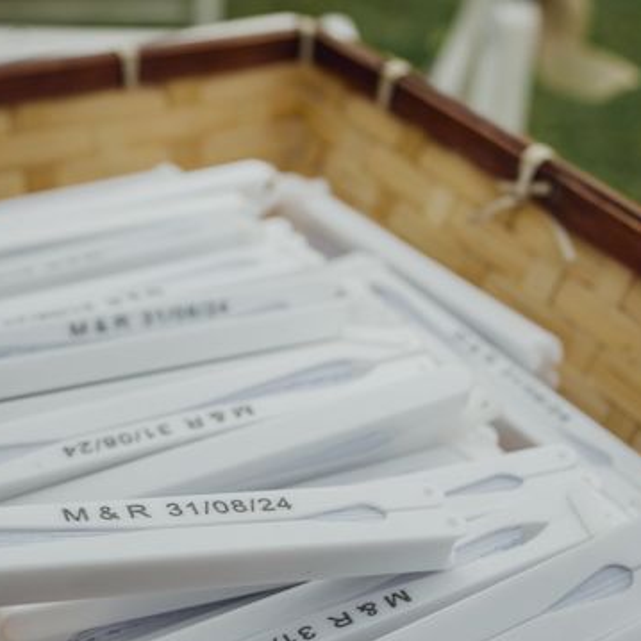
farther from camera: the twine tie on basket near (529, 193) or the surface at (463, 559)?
The twine tie on basket near (529, 193).

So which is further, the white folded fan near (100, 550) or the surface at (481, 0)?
The surface at (481, 0).

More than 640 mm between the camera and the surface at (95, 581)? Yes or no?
No.

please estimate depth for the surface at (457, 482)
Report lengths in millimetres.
578 mm.

